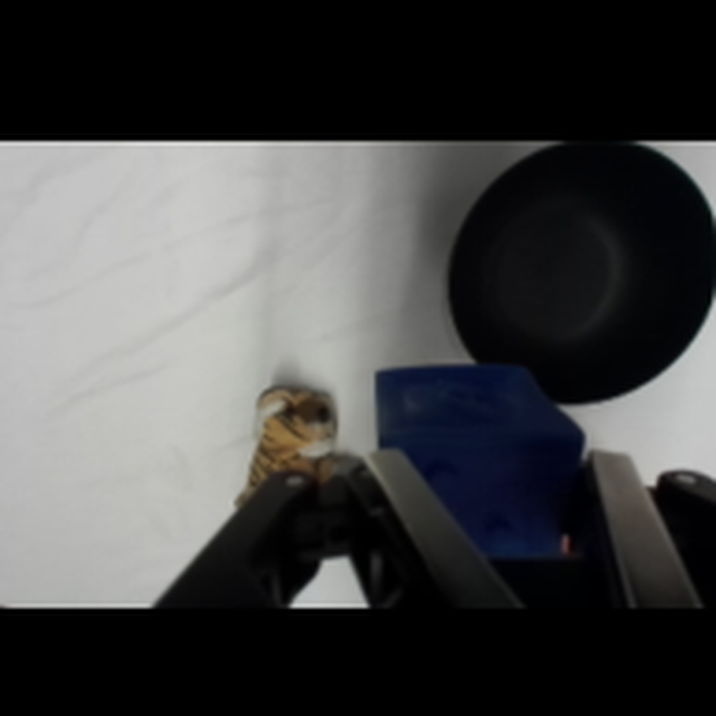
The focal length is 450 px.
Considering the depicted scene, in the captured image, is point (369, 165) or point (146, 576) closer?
point (369, 165)

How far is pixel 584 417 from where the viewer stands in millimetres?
379

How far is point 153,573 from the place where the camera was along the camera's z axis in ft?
1.44

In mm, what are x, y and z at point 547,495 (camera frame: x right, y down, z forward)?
(50, 37, 117)

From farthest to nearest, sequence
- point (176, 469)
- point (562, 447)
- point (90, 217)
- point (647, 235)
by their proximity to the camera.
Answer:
point (176, 469) → point (90, 217) → point (647, 235) → point (562, 447)

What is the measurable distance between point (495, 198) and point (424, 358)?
134mm

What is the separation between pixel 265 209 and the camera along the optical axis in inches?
14.65

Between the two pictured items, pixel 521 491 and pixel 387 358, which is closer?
pixel 521 491

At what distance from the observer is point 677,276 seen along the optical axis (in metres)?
0.32

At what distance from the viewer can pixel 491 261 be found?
361 mm

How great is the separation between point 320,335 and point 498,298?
0.494ft

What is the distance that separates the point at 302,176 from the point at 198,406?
217 millimetres

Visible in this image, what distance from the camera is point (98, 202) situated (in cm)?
38.2

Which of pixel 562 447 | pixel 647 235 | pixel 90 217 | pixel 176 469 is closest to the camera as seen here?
pixel 562 447

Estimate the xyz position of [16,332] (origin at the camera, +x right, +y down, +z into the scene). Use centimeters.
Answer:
(-30.3, -2.3, 40.8)

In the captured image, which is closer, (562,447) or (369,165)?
(562,447)

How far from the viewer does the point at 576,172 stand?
0.32m

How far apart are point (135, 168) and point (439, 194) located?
0.25 meters

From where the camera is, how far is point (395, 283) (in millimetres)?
374

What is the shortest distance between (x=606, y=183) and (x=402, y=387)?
0.28 meters

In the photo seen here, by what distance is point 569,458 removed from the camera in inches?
4.50

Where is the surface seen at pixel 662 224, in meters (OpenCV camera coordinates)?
(0.218, -0.096, 0.322)

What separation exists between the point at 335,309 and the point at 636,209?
0.24 metres
